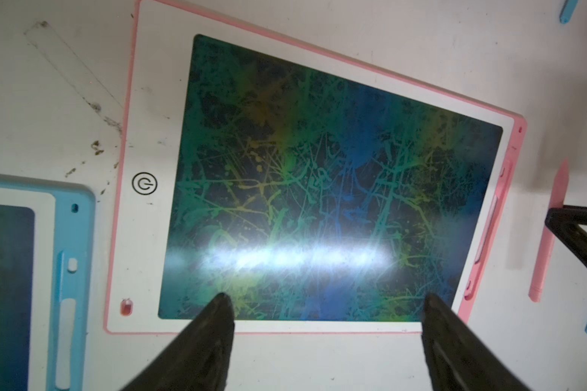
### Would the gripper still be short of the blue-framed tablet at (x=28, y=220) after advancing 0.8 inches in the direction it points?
yes

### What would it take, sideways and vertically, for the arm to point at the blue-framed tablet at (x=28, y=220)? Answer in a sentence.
Shift 6.4 inches left and 0.0 inches up.

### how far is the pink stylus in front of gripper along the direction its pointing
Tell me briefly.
4.6 inches or so.

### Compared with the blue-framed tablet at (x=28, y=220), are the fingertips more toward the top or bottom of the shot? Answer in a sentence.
The fingertips are nearer the bottom of the shot than the blue-framed tablet at (x=28, y=220).

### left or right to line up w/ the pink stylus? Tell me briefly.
Right for the pink stylus.

